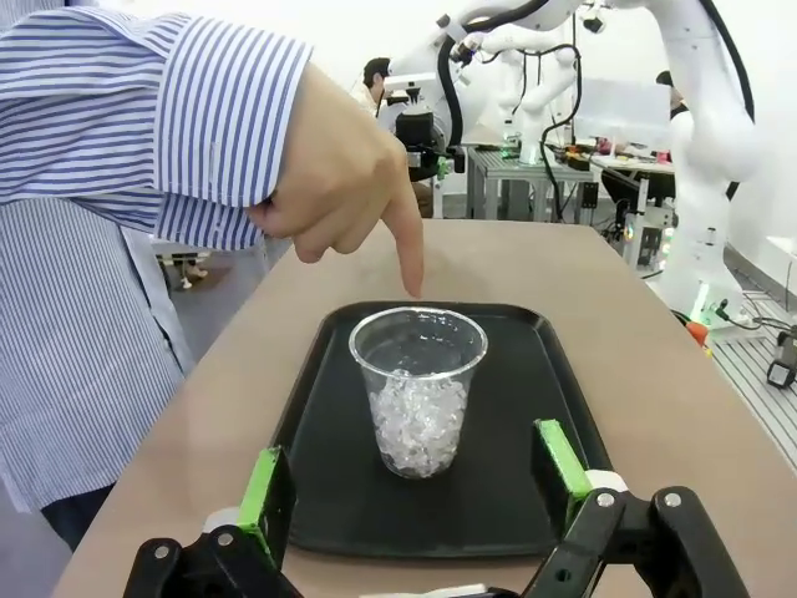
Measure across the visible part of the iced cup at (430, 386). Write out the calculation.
Real size ≈ 12.1 cm
Endpoints: (408, 307), (452, 460)
Size in pixels = √((452 - 408)² + (460 - 307)²) = 159 px
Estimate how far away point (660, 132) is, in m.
1.98
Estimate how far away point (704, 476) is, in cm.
31.6
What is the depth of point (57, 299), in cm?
32.4
